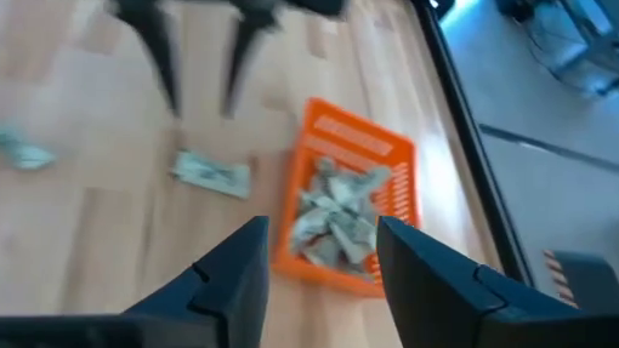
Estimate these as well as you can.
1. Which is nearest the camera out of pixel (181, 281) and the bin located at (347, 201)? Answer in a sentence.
Pixel (181, 281) is nearer the lens.
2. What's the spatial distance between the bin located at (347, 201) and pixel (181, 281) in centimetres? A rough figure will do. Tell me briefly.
Around 28 centimetres, point to point.
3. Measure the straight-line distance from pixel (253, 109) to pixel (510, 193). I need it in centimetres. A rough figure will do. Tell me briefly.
Estimated: 196 centimetres.
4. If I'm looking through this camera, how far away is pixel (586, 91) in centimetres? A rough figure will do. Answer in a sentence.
It's roughly 316 centimetres from the lens.
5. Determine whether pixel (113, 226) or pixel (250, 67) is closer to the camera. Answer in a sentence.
Pixel (113, 226) is closer to the camera.
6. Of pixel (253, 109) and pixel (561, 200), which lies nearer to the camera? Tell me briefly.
Pixel (253, 109), by the look of it.
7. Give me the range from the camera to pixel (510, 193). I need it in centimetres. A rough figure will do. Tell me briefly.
Somewhere near 202 centimetres.
